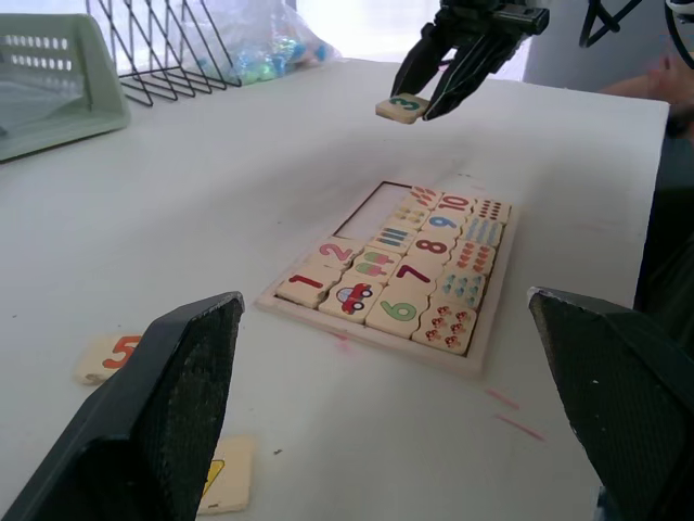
What's the front-to-back distance from the surface at <65, 278> to the surface at <4, 134>, relative to the camera? Tell me briefly.

Roughly 16.1cm farther from the camera.

Which is at less depth: the surface at <221, 279> or the surface at <69, 30>? Answer in a sentence.

That would be the surface at <221, 279>.

The surface at <60, 334> further away than the surface at <604, 310>?

yes

What is the distance between the camera and the surface at <299, 243>? Tell me briefly.

Approximately 29.7cm.

distance from the surface at <60, 334> to the surface at <604, 310>? Answer in a sentence.

They're about 24.5cm apart.

